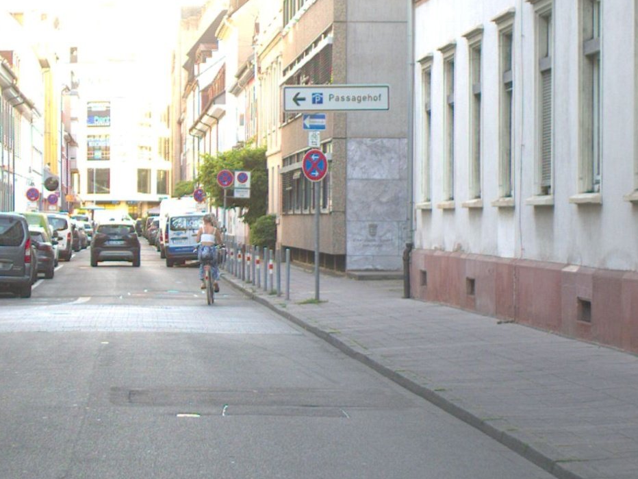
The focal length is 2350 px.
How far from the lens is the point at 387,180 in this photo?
204ft

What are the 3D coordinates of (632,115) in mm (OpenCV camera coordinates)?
(3485, -1375, 26427)

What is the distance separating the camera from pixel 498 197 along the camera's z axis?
37.4m

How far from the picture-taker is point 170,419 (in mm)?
18772

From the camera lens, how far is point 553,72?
104 ft

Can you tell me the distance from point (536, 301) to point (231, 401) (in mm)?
12290

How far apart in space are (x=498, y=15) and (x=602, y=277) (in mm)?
9440

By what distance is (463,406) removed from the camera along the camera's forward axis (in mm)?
20549

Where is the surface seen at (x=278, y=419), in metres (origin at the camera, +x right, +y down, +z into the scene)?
(-0.33, 1.45, 18.95)

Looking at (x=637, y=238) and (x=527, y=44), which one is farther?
(x=527, y=44)

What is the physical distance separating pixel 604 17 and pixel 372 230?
34.1 meters

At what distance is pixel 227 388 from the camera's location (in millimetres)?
22214

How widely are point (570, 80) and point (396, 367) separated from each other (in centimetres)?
673

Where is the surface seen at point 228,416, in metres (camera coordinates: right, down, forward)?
(-0.74, 1.44, 19.19)

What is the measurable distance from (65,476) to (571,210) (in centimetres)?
1677

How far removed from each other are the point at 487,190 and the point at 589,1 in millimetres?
9073

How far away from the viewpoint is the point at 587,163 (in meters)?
29.2

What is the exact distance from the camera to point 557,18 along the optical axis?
1235 inches

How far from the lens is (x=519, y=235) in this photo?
34440 millimetres
